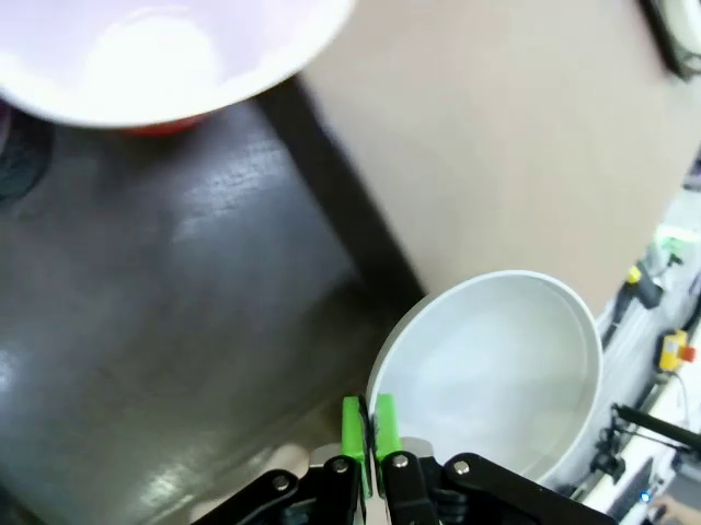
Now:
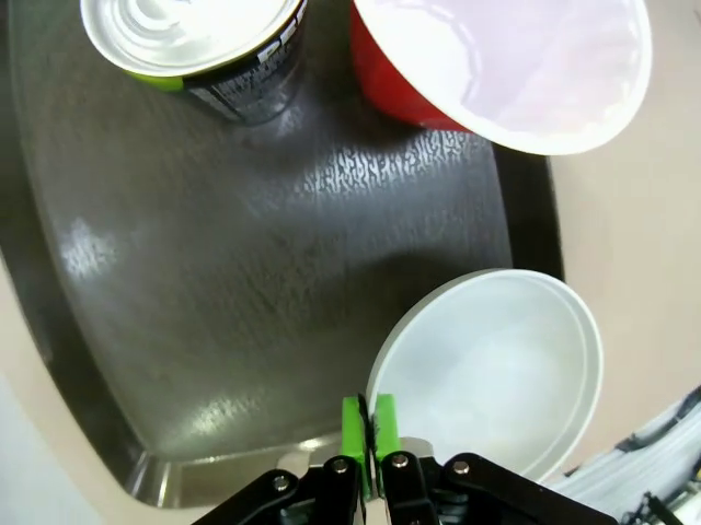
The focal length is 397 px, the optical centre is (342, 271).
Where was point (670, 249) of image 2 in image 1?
[548, 149]
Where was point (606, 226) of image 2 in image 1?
[461, 147]
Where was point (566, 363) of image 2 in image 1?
[447, 314]
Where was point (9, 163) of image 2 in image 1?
out of view
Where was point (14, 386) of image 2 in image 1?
out of view
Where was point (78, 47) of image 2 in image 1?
out of view
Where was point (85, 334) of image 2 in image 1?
out of view
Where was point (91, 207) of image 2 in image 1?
out of view
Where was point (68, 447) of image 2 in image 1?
out of view
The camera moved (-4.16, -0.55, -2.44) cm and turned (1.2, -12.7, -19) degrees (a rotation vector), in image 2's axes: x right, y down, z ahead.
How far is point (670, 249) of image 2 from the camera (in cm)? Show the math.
Same point in image 1: (548, 149)
Lens distortion: too large to triangulate
Estimated depth ≈ 27.1 cm
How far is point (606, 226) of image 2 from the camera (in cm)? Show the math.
Same point in image 1: (461, 147)
Lens distortion: too large to triangulate
Estimated depth ≈ 24.0 cm
